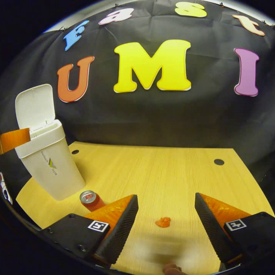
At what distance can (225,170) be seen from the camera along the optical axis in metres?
0.421

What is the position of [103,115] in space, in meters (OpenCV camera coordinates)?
(-0.186, -0.135, 0.643)

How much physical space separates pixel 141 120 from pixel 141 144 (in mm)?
164

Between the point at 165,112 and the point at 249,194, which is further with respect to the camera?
the point at 165,112

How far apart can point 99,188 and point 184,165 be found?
0.388 metres

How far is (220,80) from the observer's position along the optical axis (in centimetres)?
40.4

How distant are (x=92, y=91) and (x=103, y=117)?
0.180m

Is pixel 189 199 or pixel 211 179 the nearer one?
pixel 189 199

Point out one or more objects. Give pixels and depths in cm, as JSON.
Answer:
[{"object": "crumpled paper", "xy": [163, 221], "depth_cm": 27.4}]

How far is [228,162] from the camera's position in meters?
0.459

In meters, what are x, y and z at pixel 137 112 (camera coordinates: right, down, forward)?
(0.000, -0.138, 0.592)

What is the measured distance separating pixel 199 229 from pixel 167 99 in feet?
1.918

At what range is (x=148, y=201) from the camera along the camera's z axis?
36.7 cm

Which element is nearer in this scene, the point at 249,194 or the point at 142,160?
the point at 249,194

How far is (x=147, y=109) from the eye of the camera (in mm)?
571

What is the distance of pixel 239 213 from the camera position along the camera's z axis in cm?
6.0

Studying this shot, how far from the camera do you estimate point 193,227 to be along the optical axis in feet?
0.773

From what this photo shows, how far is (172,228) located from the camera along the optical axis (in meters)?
0.254
